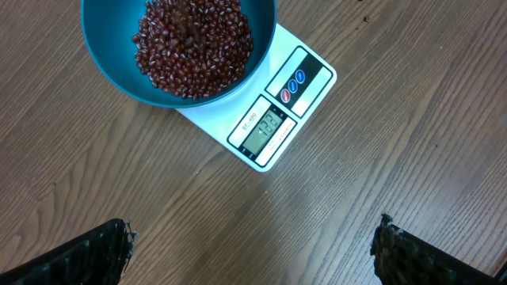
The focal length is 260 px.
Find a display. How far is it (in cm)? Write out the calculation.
Pixel: (263, 131)
Edges: (249, 150), (276, 114)
Size in the image = sqrt((276 - 249)^2 + (150 - 114)^2) = 45 px
Physical size: about 5.2 cm
Depth = focal length * physical size / size in the image = 260 * 5.2 / 45 = 30.0 cm
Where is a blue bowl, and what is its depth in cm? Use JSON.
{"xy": [109, 16], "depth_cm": 24.5}
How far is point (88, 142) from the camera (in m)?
0.315
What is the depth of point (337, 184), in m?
0.316
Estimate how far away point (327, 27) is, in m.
0.323
